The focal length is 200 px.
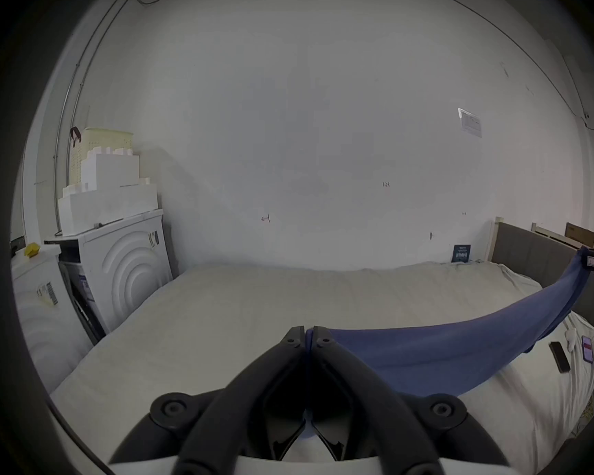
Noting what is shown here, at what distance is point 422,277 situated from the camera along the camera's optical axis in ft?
2.796

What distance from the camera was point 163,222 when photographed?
3.481 ft

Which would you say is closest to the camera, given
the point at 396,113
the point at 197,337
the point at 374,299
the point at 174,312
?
the point at 197,337

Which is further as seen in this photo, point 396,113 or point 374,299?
point 396,113

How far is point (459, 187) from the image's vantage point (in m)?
0.919

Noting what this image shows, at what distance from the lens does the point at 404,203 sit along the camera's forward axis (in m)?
0.971

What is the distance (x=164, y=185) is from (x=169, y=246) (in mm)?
389

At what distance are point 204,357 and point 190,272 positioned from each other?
2.016 ft

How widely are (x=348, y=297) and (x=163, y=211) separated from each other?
1.159 metres

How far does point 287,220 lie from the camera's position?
3.367 ft

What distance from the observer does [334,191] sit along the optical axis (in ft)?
3.201

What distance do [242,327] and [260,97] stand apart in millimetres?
1064

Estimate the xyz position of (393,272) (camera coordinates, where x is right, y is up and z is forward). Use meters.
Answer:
(0.513, -0.184, 0.942)

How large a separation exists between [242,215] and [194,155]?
45.7cm

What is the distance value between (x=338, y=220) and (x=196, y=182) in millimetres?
821

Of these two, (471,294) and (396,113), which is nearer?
(471,294)

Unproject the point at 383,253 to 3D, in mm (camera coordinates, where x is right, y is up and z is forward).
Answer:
(494, -92, 1043)

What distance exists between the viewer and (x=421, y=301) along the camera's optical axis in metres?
0.643

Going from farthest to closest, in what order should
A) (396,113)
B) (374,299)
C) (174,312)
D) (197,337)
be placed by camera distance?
1. (396,113)
2. (374,299)
3. (174,312)
4. (197,337)

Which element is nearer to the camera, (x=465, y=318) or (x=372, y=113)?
(x=465, y=318)

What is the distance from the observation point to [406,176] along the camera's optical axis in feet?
3.056

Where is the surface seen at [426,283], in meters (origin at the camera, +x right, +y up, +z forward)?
(0.623, -0.219, 0.787)

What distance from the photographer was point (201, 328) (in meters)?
0.529
